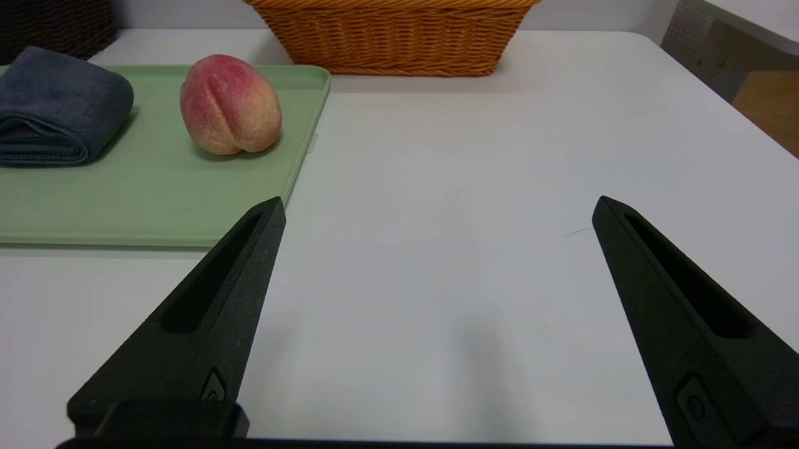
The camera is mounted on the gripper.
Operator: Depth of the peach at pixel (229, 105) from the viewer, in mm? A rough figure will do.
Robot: approx. 287 millimetres
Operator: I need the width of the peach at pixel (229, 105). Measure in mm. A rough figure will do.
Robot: approx. 70 millimetres
